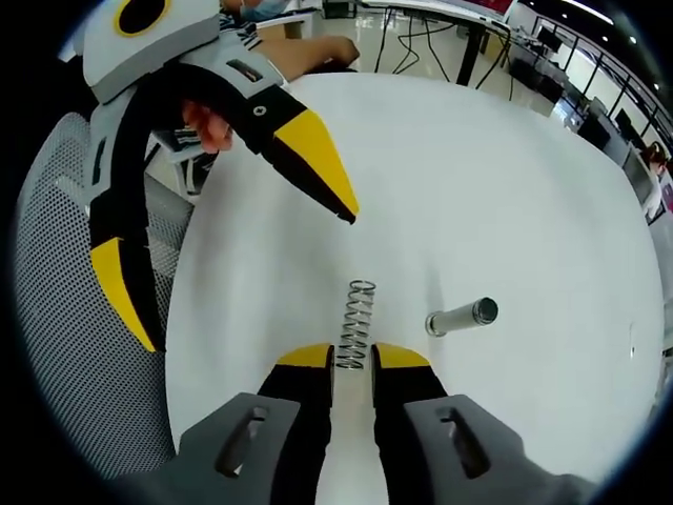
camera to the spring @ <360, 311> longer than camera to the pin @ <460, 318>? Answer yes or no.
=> Yes.
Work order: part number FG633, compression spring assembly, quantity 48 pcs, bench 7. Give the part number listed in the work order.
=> FG633
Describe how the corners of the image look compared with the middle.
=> The corners are dark, while the middle is brightly lit.
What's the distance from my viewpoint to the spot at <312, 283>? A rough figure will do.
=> In this image, the depth of the spot at <312, 283> is roughly 5 inches.
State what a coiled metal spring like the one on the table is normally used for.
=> Storing energy and pushing back when compressed
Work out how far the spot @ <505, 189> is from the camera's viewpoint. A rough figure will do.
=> Measured from the camera, the spot @ <505, 189> is 7 inches away.
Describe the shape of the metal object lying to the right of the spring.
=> It is a short cylinder with a wider rim at one end.
